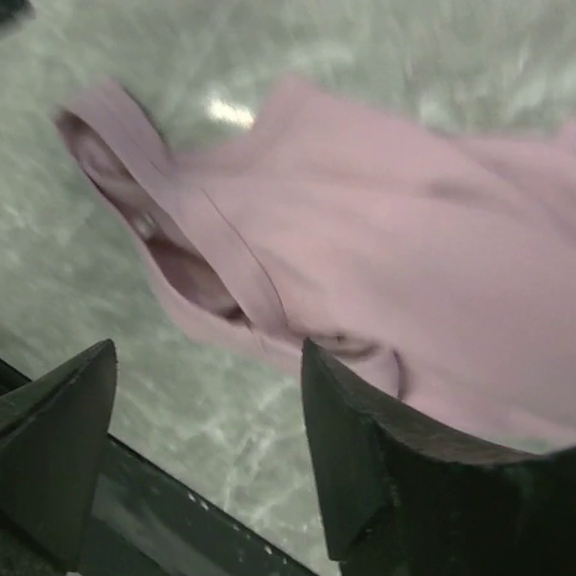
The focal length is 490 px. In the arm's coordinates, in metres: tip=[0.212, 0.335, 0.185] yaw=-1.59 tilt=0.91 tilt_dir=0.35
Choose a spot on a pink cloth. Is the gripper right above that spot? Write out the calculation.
Pink cloth: pixel (443, 260)
Where the gripper would land: (332, 312)
Gap right in the picture ≈ 0.063 m
Gap up in the picture ≈ 0.032 m
Picture right, in the arm's axes = (cos(yaw), sin(yaw)) = (cos(-1.59), sin(-1.59)) = (-0.019, -1.000)
Picture up, in the arm's axes = (-sin(yaw), cos(yaw)) = (1.000, -0.019)
Move = gap right × picture right + gap up × picture up = 0.063 × (-0.019, -1.000) + 0.032 × (1.000, -0.019) = (0.031, -0.064) m
Goal = tip + move = (0.212, 0.335) + (0.031, -0.064) = (0.243, 0.271) m
Distance to move = √(0.031² + (-0.064)²) = 0.071 m
Lined up (within 0.02 m)? 0.071 ≥ 0.02, so no
